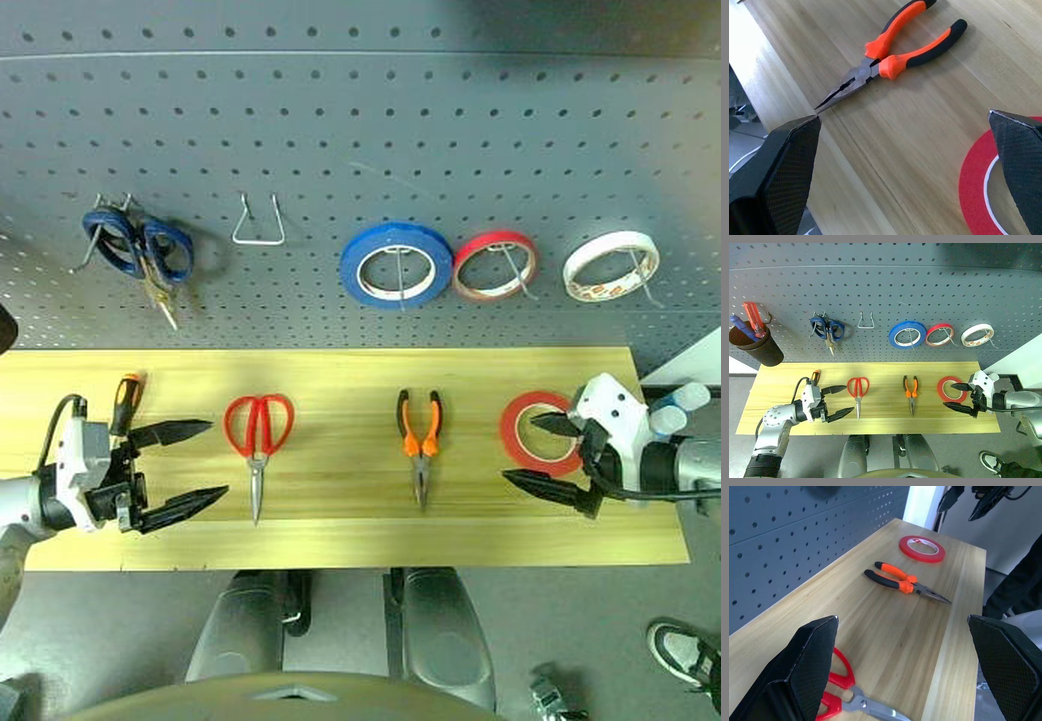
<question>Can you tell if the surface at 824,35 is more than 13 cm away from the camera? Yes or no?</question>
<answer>Yes.</answer>
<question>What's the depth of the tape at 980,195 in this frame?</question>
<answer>18.8 cm.</answer>
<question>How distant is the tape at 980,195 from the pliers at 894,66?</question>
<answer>12.6 cm.</answer>
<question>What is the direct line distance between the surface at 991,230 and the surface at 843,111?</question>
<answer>15.3 cm.</answer>
